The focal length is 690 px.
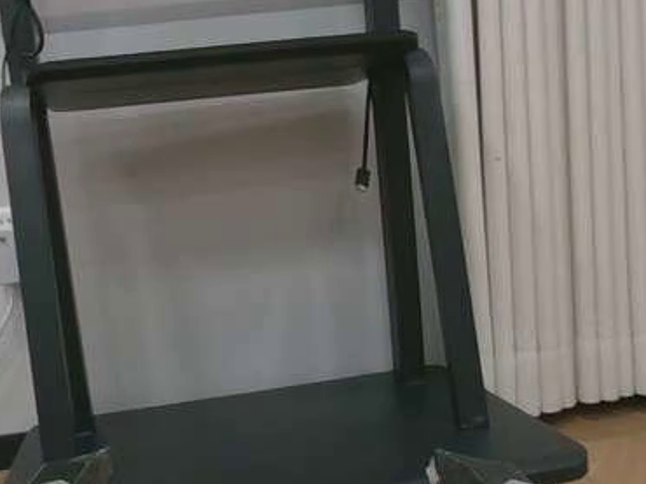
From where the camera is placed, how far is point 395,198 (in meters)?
1.077

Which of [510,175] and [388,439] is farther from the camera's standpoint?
[510,175]

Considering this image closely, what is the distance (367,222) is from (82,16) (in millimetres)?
567

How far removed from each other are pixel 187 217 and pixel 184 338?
0.203 m

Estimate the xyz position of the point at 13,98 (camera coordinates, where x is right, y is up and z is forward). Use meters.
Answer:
(-0.381, 0.177, 0.819)

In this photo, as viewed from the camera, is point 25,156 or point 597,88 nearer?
point 25,156

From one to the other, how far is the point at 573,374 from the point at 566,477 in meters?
0.368

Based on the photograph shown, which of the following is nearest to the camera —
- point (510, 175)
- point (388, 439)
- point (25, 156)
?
point (25, 156)

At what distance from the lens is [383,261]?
1203 millimetres

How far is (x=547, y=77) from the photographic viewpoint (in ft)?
3.536

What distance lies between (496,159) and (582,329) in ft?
0.994

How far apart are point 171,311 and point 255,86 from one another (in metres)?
0.392

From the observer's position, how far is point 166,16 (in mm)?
1093

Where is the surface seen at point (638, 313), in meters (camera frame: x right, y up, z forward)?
(0.491, -0.116, 1.128)

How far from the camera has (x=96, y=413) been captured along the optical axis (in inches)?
43.57

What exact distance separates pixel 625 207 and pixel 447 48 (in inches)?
14.46

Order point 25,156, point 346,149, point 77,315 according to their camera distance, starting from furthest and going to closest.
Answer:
point 346,149 → point 77,315 → point 25,156

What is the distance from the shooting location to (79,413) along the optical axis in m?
0.969

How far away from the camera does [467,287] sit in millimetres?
917

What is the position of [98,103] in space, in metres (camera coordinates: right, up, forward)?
(-0.322, 0.198, 0.967)

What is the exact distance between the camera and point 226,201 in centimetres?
113.4

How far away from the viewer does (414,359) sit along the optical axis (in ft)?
3.618

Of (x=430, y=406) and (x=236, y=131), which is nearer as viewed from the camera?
(x=430, y=406)
